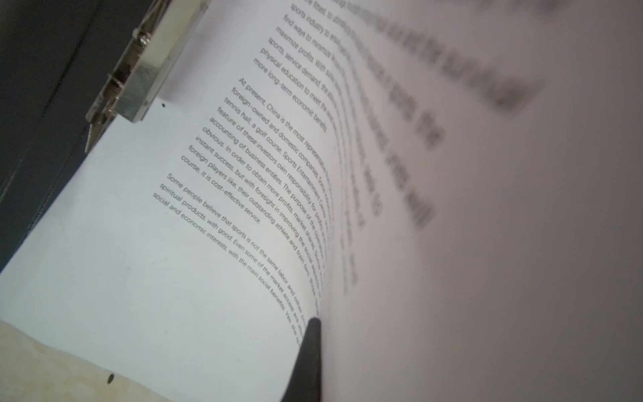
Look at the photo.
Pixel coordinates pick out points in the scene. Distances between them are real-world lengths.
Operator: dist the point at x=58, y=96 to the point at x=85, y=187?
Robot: 4.5 cm.
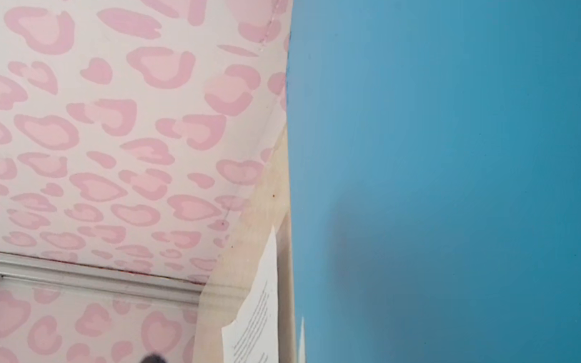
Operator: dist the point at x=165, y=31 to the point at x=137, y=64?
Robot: 5.4 cm.
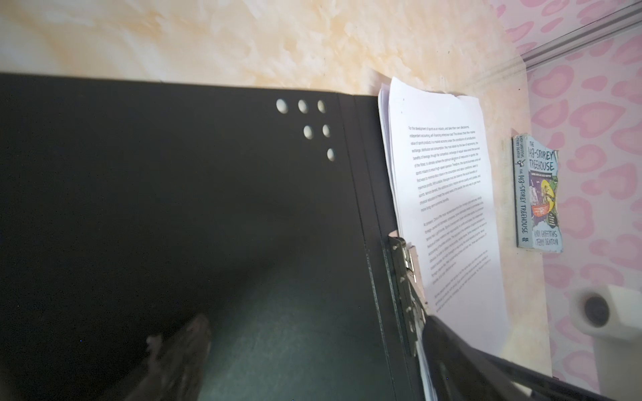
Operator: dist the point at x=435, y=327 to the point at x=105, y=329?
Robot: 12.1 cm.
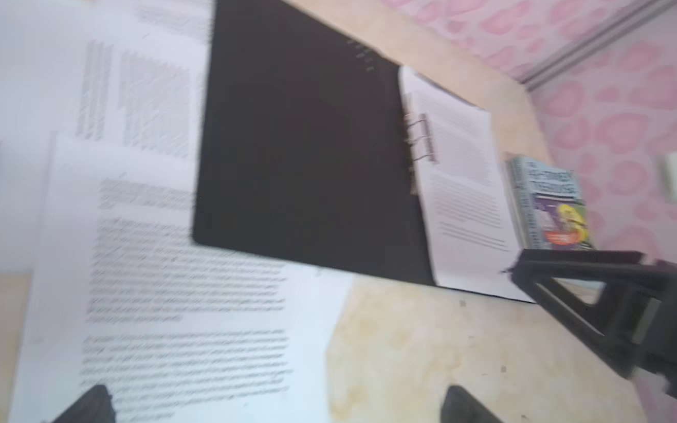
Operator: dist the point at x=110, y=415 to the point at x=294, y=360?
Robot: 19.7 cm.
